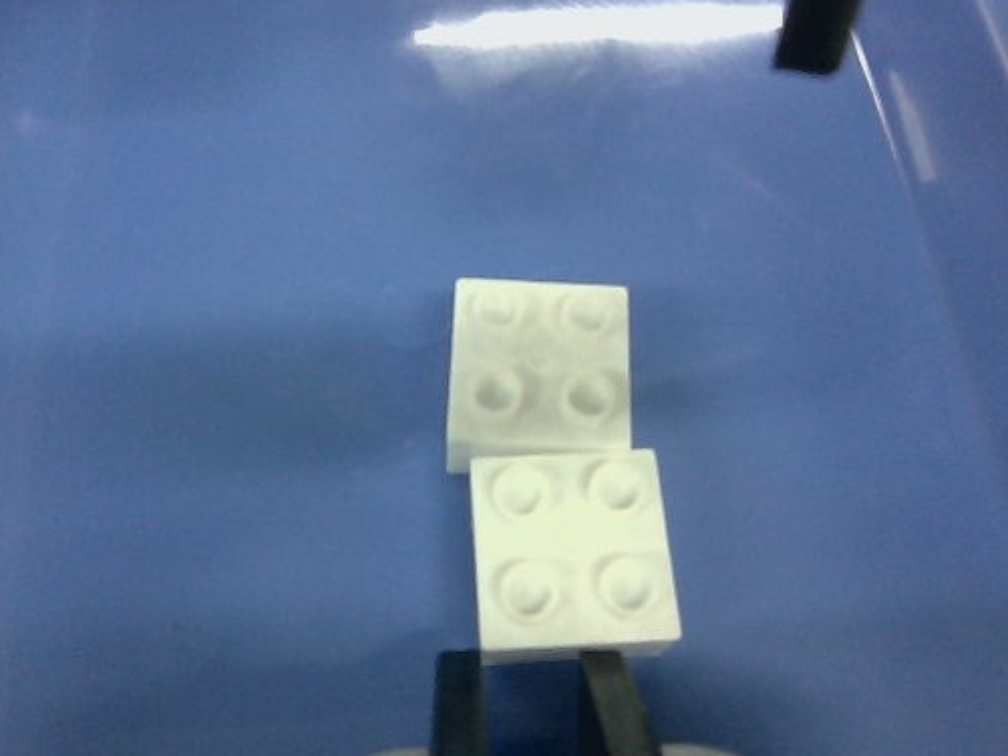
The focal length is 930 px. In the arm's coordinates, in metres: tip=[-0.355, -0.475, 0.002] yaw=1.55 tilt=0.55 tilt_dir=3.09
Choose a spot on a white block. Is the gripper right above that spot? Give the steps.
White block: at (540, 374)
Where the gripper would land: (530, 707)
Gap right in the image ≈ 0.003 m
Gap up in the image ≈ 0.053 m
Image right, in the arm's axes = (cos(yaw), sin(yaw)) = (cos(1.55), sin(1.55)) = (0.021, 1.000)
Image up, in the arm's axes = (-sin(yaw), cos(yaw)) = (-1.000, 0.021)
Move = gap right × image right + gap up × image up = 0.003 × (0.021, 1.000) + 0.053 × (-1.000, 0.021) = (-0.053, 0.004) m
New position = tip + move = (-0.355, -0.475) + (-0.053, 0.004) = (-0.408, -0.471) m
Distance to move = √((-0.053)² + 0.004²) = 0.053 m
Lined up (within 0.02 m)? 0.053 ≥ 0.02, so no
